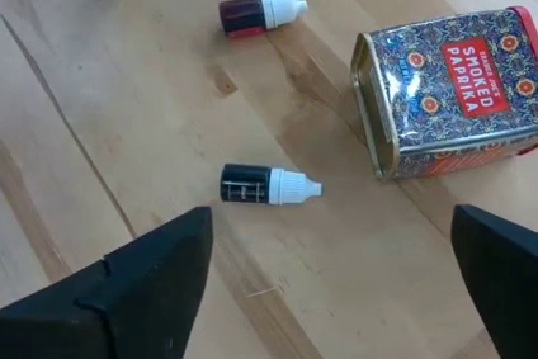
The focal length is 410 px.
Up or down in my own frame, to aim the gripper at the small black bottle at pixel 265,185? down
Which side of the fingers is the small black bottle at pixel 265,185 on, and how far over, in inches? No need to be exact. 1 left
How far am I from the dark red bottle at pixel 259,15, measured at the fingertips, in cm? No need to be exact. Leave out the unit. 16
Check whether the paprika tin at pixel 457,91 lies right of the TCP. Yes.
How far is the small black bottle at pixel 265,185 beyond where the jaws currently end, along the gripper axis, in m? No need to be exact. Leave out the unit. 0.08
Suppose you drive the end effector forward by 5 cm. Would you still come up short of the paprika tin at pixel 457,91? Yes.
